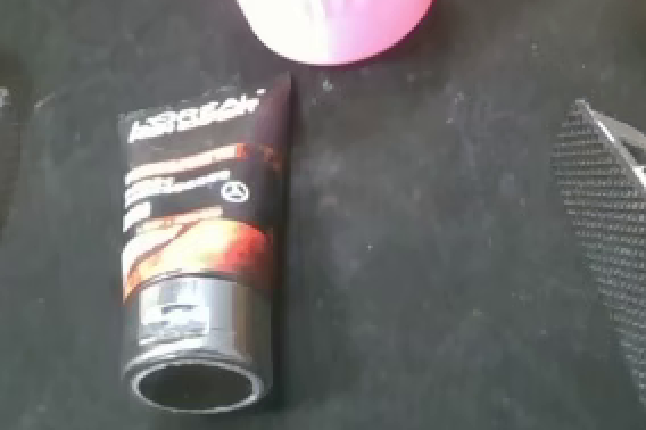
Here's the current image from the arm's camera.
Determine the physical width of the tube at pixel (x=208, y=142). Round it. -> About 5 cm across.
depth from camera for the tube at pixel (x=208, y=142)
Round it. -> It's 28 cm away.
